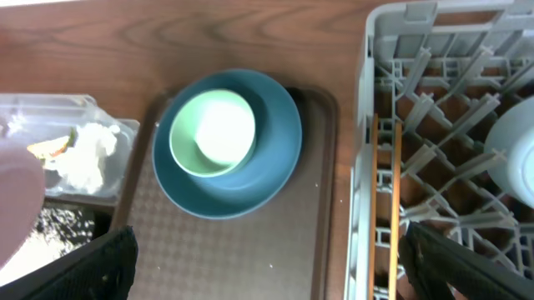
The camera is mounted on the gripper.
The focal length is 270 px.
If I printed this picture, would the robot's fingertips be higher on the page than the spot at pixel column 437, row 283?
yes

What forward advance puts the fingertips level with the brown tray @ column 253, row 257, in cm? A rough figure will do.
roughly 18cm

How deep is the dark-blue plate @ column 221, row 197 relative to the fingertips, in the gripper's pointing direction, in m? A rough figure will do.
roughly 0.23m

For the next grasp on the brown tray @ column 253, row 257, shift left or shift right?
left

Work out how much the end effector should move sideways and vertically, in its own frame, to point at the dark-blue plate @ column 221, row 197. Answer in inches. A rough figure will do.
left by 2in, down by 6in

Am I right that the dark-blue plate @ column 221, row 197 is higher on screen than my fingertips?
yes

